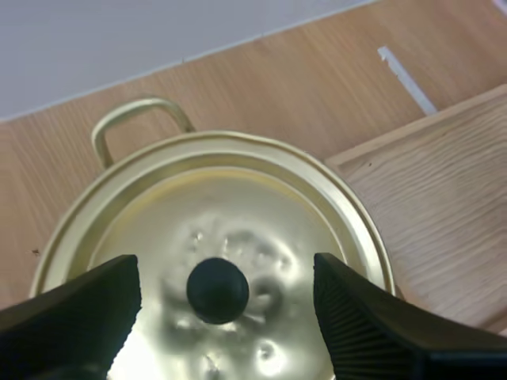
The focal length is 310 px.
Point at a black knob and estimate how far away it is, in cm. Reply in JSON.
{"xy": [218, 290], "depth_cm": 12.3}
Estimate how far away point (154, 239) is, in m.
0.158
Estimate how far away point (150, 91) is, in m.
0.272
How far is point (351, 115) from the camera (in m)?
0.277
